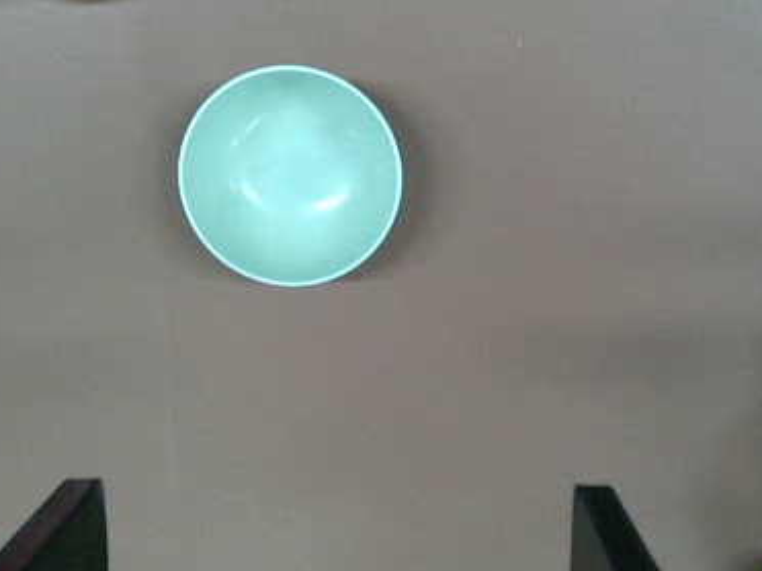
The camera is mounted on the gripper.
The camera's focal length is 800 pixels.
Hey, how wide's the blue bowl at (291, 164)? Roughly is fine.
14 cm.

